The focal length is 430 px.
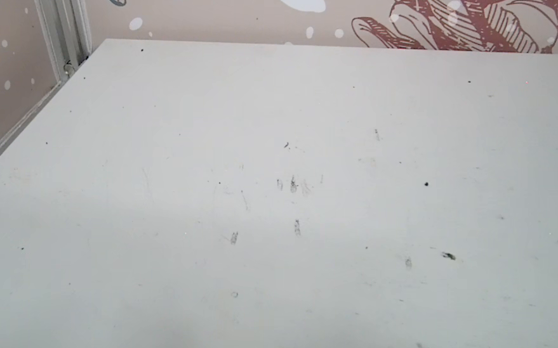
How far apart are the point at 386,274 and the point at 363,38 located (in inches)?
11.55

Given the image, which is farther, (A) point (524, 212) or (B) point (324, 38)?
(B) point (324, 38)

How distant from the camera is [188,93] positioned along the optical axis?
39.4 centimetres

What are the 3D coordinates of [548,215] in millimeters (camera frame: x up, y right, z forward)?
(-21, 158, 304)

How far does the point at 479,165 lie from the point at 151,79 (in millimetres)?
286

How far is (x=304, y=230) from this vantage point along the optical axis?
279 mm

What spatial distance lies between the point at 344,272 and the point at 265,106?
0.17m

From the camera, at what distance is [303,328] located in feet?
0.76

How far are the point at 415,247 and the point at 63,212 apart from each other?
224mm

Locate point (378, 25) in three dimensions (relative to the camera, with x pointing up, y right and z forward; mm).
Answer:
(149, 100, 476)

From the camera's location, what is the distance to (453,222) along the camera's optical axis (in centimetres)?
29.4

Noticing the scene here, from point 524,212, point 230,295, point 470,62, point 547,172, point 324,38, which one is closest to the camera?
point 230,295

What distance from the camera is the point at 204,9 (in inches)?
18.54

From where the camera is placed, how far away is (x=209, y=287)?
24.3 centimetres

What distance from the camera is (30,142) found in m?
0.33

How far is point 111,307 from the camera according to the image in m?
0.23

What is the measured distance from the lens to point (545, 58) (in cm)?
46.1

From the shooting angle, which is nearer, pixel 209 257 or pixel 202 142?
pixel 209 257

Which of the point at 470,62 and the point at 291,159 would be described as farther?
the point at 470,62

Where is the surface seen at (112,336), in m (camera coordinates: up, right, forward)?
(-0.079, -0.087, 0.216)

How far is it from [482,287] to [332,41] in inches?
11.85

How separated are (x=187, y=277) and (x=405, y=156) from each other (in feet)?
0.60

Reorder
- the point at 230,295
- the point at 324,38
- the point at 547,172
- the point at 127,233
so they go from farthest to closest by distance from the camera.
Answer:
1. the point at 324,38
2. the point at 547,172
3. the point at 127,233
4. the point at 230,295
